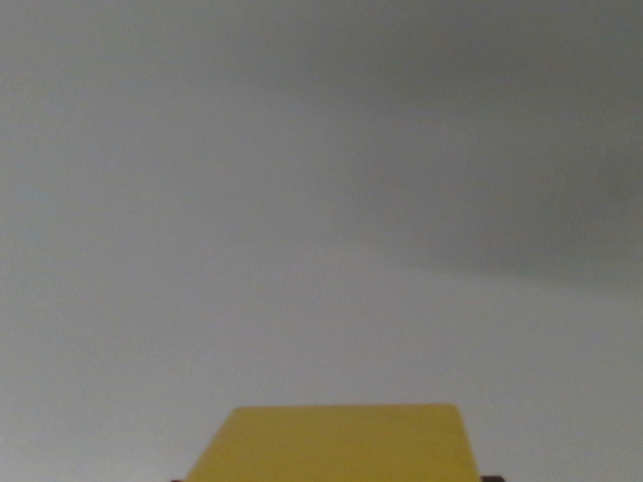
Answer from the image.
How far does point 39,32 lie from the point of view of this shot (centimetres)?
Answer: I'd estimate 27.4 cm.
Quick one: depth of point 207,217 (centimetres)?
Answer: Depth: 27.2 cm.
Can you tell how far point 24,20 is from the camera (centimetres)?
Answer: That's 27.5 cm.
